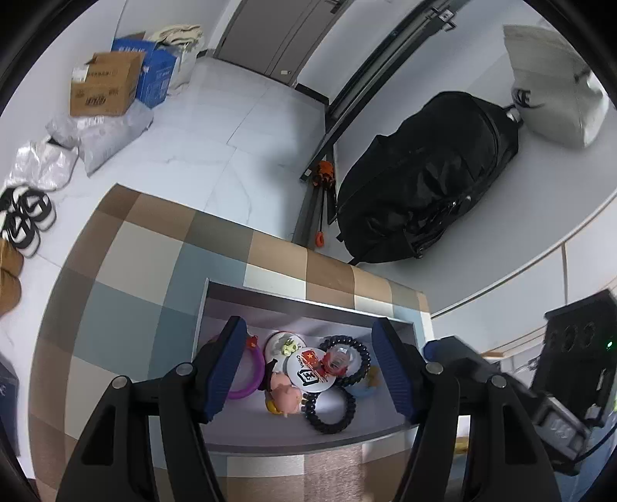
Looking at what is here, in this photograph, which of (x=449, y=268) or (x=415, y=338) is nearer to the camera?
(x=415, y=338)

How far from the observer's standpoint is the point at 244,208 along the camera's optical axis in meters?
0.813

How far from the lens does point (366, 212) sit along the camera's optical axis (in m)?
0.471

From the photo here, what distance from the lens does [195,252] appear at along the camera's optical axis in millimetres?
194

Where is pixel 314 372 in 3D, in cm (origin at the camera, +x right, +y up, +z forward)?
(0.6, -8.7, 17.7)

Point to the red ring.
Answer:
[335,356]

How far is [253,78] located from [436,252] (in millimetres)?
1984

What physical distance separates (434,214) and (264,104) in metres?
1.460

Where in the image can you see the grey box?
(308, 443)

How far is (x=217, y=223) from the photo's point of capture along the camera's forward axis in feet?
0.723

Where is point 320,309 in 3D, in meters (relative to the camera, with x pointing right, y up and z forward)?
(0.009, -0.031, 0.162)

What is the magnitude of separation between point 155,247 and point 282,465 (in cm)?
20.8

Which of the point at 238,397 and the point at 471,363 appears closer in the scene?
the point at 471,363

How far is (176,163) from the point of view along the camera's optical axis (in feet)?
2.430

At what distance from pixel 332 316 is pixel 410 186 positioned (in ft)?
1.030

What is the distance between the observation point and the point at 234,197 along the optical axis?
81.1 cm

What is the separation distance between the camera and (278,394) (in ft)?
0.505

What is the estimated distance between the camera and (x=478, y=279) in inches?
13.90

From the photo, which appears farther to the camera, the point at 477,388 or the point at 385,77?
the point at 385,77
